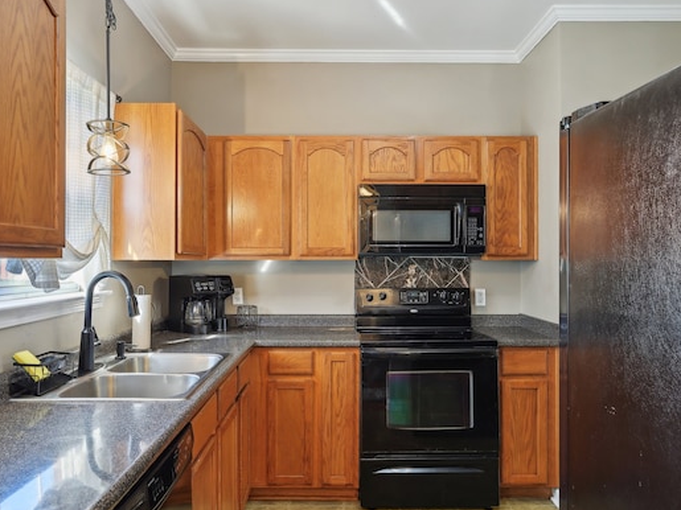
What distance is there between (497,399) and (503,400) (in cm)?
6

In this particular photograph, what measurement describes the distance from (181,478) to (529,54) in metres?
3.09

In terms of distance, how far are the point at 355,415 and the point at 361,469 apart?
0.28 metres

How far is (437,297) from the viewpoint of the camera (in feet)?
10.3

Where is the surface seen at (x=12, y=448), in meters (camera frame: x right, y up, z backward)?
(-0.75, -0.45, -1.09)

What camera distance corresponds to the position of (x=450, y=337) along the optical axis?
8.74ft

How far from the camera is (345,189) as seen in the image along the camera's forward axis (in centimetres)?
290

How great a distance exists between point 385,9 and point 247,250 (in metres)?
1.57

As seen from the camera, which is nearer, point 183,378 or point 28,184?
point 28,184

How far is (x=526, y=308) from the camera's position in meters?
3.15

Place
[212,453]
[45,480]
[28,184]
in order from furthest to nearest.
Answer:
[212,453]
[28,184]
[45,480]

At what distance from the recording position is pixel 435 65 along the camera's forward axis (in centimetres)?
325

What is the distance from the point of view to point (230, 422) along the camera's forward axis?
204 centimetres

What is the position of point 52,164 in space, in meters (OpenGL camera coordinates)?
(-0.73, 0.23, -1.20)

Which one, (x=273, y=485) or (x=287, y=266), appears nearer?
(x=273, y=485)

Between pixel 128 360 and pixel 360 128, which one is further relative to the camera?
pixel 360 128

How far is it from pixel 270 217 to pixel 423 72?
4.76 feet

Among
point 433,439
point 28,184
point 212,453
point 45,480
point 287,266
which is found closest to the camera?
point 45,480

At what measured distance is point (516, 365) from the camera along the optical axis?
259 cm

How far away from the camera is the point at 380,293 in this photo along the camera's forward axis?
125 inches

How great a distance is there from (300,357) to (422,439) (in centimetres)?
77

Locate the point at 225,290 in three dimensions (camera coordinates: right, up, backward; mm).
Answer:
(-695, -212, -2879)

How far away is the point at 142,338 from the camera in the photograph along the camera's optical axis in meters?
2.26
